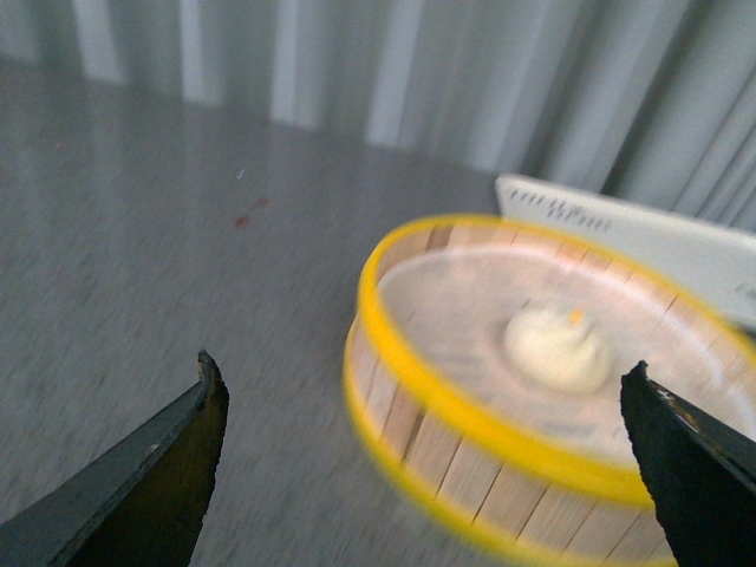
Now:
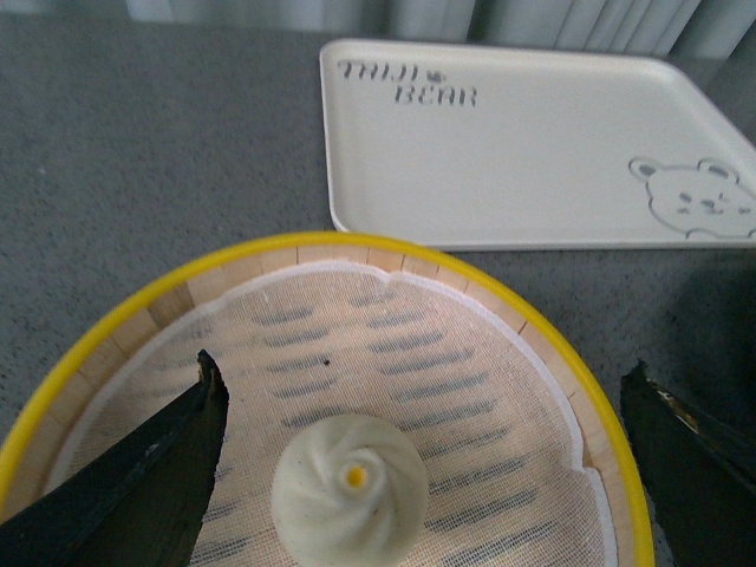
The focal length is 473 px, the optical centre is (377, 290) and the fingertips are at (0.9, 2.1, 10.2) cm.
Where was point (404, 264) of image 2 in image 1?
[584, 257]
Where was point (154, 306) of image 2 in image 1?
[434, 231]
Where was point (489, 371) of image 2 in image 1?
[644, 336]
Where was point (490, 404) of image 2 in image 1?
[647, 353]
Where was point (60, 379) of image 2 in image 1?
[380, 253]
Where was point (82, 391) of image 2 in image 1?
[385, 265]
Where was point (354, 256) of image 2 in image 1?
[551, 247]
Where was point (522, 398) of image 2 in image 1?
[671, 352]
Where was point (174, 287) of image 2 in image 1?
[445, 225]
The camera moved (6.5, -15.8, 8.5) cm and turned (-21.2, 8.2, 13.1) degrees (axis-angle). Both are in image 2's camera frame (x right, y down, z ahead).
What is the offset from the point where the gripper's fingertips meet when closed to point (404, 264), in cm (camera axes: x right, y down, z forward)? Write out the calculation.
Match in image 1: (584, 257)
Lens distortion: small
Without the rotation = (584, 257) rotated by (21.2, -8.2, -13.1) degrees = (492, 32)
Parallax in y = 32 − 264 = -232 px
Pixels from centre = 32 − 290 = -258 px
Depth = (focal length × move down − pixels from centre × move ahead) ÷ parallax = (473 × (-15.8) − (-258) × 8.5) ÷ (-232) = (-7473.4 − (-2193)) ÷ (-232) = -5280.4 ÷ (-232) = 22.8 cm
Right of the camera = (x − centre x) × depth ÷ focal length = (404 − 377) × 22.8 ÷ 473 = 1.3 cm
Down from the camera = (y − centre y) × depth ÷ focal length = (264 − 290) × 22.8 ÷ 473 = -1.3 cm
From the fingertips = (right, down, depth) − fingertips = (1.3, -1.3, 22.8) − (0.9, 2.1, 10.2) = (0.4, -3.4, 12.6) cm
Between the fingers? no
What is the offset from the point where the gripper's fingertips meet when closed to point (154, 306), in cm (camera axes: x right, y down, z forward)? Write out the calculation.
Match in image 1: (434, 231)
Lens distortion: small
Without the rotation = (434, 231) rotated by (21.2, -8.2, -13.1) degrees = (330, 32)
Parallax in y = 32 − 306 = -274 px
Pixels from centre = 32 − 290 = -258 px
Depth = (focal length × move down − pixels from centre × move ahead) ÷ parallax = (473 × (-15.8) − (-258) × 8.5) ÷ (-274) = (-7473.4 − (-2193)) ÷ (-274) = -5280.4 ÷ (-274) = 19.3 cm
Right of the camera = (x − centre x) × depth ÷ focal length = (154 − 377) × 19.3 ÷ 473 = -9.1 cm
Down from the camera = (y − centre y) × depth ÷ focal length = (306 − 290) × 19.3 ÷ 473 = 0.7 cm
From the fingertips = (right, down, depth) − fingertips = (-9.1, 0.7, 19.3) − (0.9, 2.1, 10.2) = (-10.0, -1.4, 9.1) cm
Between the fingers? no
